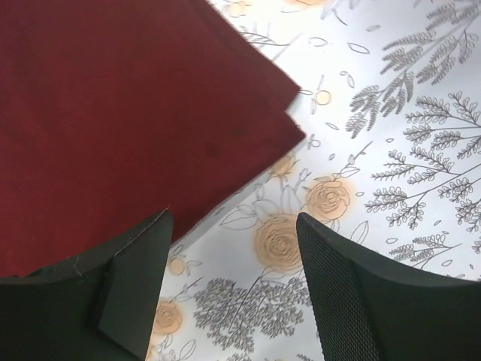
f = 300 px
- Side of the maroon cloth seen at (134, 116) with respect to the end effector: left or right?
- Left.
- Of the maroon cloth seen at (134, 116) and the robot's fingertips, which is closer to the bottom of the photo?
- The robot's fingertips.
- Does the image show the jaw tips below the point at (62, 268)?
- No.
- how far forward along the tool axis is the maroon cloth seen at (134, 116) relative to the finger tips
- 2.4in.
